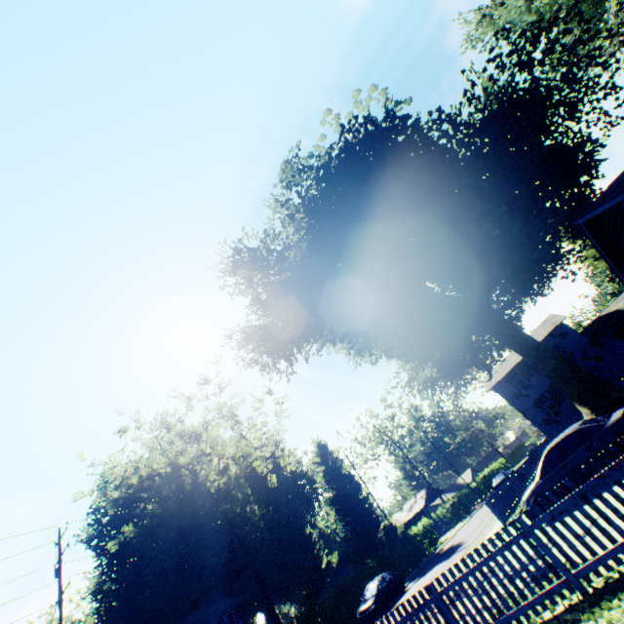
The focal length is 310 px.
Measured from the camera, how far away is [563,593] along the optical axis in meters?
5.44

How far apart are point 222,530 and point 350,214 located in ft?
94.0

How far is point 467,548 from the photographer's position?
17891mm

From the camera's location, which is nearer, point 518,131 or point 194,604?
point 518,131

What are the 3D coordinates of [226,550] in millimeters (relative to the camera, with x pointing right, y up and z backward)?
(-13381, -37391, -48938)

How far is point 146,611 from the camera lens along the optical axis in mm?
45375

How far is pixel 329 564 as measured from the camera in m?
60.1

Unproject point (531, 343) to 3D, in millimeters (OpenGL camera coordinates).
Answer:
(14743, -2125, -20922)

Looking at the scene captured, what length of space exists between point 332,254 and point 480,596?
17.3m

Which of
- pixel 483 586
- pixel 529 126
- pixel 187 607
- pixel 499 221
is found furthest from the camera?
pixel 187 607

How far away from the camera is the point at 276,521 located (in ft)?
187

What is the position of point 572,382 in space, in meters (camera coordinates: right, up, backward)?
(16.03, -4.34, -19.17)

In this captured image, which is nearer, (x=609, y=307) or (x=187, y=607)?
(x=609, y=307)

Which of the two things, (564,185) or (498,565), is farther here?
(564,185)

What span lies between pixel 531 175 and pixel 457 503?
46812 mm

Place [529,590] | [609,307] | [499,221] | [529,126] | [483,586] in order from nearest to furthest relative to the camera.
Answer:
[529,590] → [483,586] → [529,126] → [499,221] → [609,307]

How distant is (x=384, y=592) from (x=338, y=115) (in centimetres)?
3504

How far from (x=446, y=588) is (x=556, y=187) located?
2345 centimetres

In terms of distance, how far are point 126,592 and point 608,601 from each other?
71.8 metres

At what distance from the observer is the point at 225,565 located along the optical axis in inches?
1914

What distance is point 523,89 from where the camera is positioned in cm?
1905

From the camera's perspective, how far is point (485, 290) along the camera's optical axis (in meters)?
21.1

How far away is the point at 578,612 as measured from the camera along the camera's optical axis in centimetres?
477
